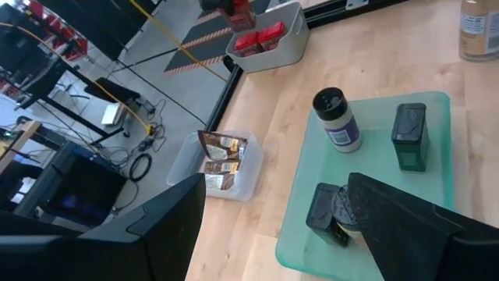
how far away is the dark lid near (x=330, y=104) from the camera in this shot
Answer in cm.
Somewhere near 34.2 centimetres.

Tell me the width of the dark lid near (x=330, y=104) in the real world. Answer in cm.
Close to 4.1 centimetres.

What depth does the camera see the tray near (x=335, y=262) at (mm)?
337 millimetres.

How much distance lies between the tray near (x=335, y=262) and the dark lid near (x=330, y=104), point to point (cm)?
About 21.3 centimetres apart.

